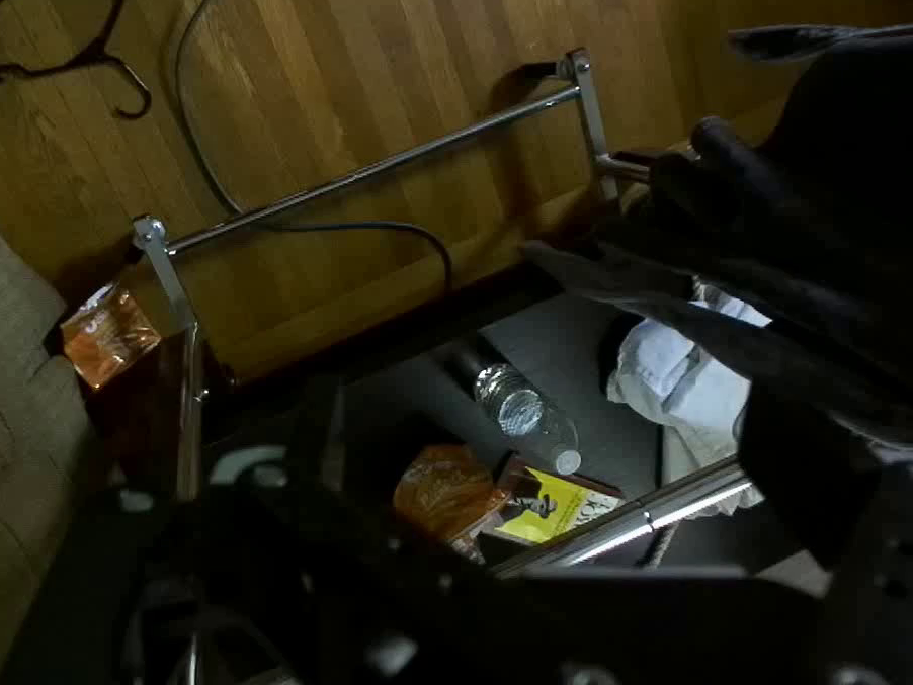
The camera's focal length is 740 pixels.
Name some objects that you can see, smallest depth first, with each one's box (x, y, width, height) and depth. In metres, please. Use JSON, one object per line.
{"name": "orange plastic wrapper", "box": [393, 445, 114, 117], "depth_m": 0.826}
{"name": "clear plastic bottle", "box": [473, 363, 108, 112], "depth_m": 0.844}
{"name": "white cloth", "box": [606, 283, 163, 232], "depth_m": 0.891}
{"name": "yellow book", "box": [483, 454, 139, 90], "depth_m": 0.951}
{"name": "orange plastic wrapper", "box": [61, 282, 100, 109], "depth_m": 1.154}

